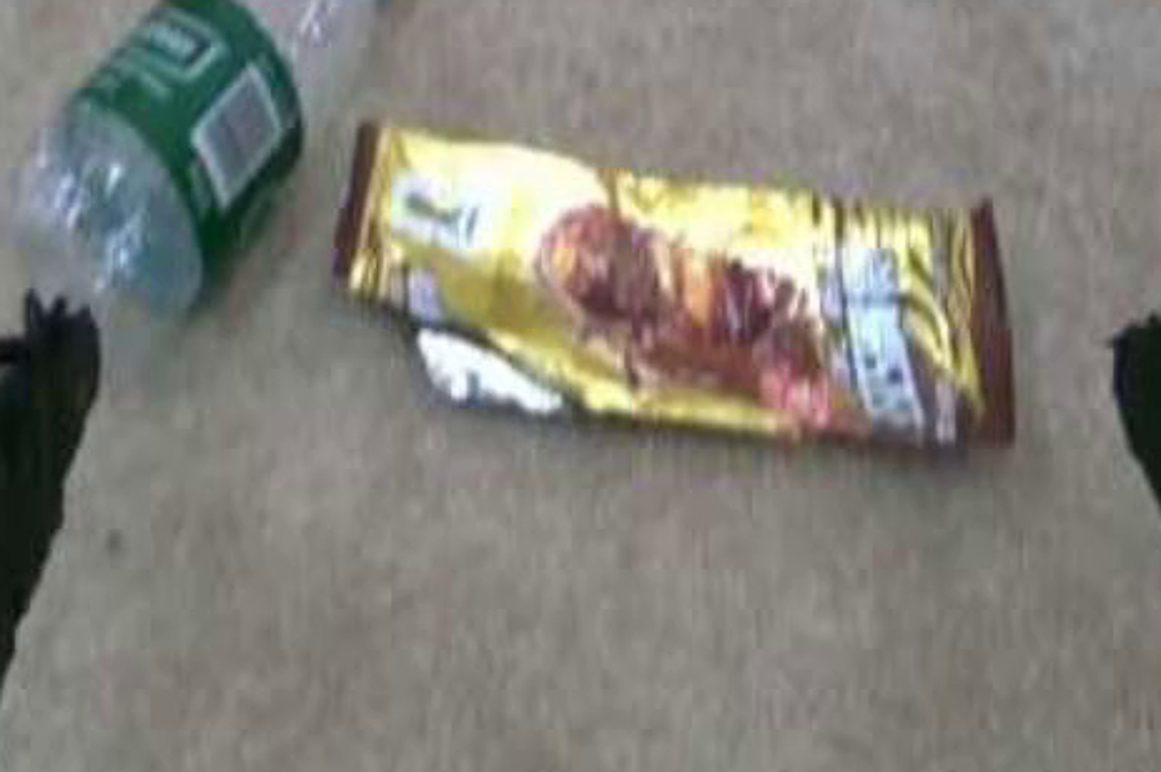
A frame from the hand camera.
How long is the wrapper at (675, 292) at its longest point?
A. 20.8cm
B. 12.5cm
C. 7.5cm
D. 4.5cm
A
